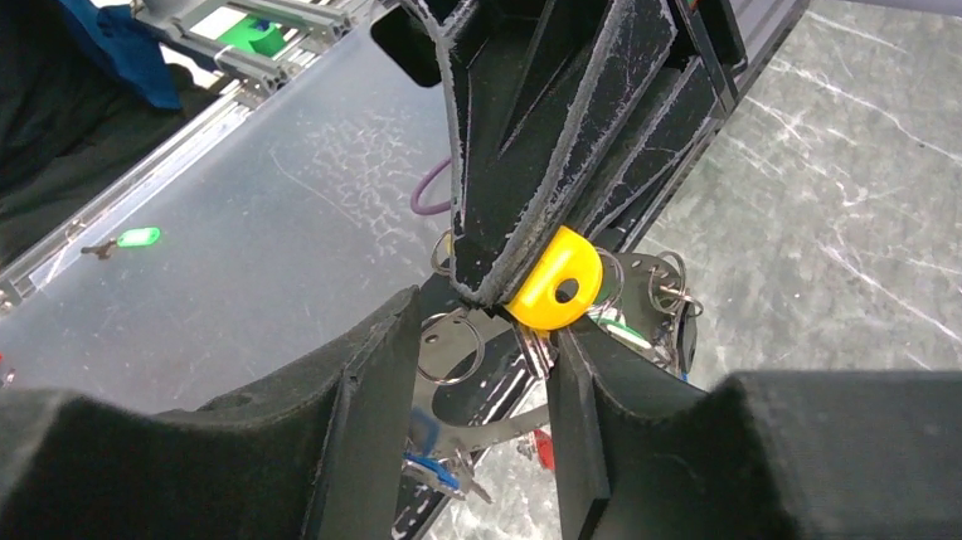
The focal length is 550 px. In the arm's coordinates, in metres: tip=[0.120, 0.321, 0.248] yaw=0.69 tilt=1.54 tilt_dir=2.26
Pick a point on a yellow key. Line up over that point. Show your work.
Yellow key: pixel (568, 262)
Spot straight below the gripper: (481, 303)
Error right in the picture: about 0.027 m
Error up in the picture: about -0.012 m, after correcting for the viewing angle (in raw pixels, the point is above the landing spot)
Picture right, in the arm's axes = (cos(yaw), sin(yaw)) = (cos(0.69), sin(0.69)) = (0.771, 0.637)
Picture up, in the arm's axes = (-sin(yaw), cos(yaw)) = (-0.637, 0.771)
Move = error right * picture right + error up * picture up = 0.027 * (0.771, 0.637) + (-0.012) * (-0.637, 0.771) = (0.028, 0.008) m
Goal = tip + move = (0.120, 0.321) + (0.028, 0.008) = (0.148, 0.329) m
Length of the move = sqrt(0.028^2 + 0.008^2) = 0.029 m
Lined up to begin with (within 0.02 m)? 0.029 >= 0.02, so no
